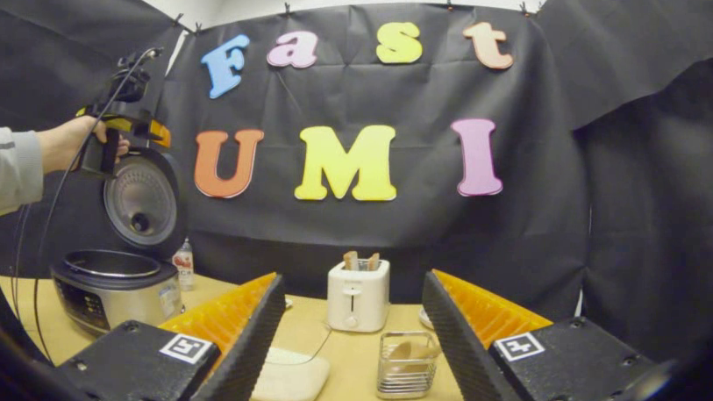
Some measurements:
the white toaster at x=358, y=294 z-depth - 58.3 centimeters
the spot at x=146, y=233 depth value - 49.7 centimeters
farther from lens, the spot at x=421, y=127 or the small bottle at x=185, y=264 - the spot at x=421, y=127
